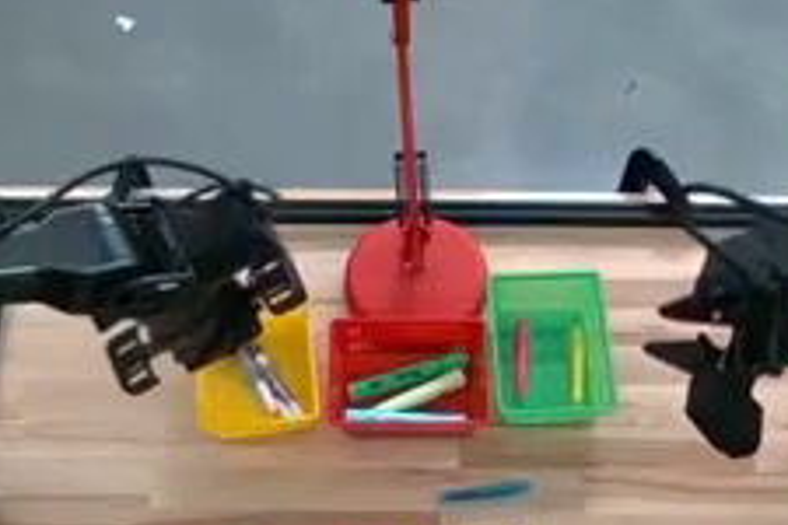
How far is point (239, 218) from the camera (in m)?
0.833
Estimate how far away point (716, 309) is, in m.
0.744
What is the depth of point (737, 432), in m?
0.775
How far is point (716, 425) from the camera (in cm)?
76.5
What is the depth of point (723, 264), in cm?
75.0
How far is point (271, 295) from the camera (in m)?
0.938
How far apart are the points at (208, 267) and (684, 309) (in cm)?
36.7
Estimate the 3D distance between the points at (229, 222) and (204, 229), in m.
0.019
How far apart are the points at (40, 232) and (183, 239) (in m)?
0.108
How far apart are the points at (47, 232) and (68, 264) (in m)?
0.030
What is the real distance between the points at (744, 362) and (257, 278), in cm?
40.1
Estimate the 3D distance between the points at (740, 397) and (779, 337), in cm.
4.9
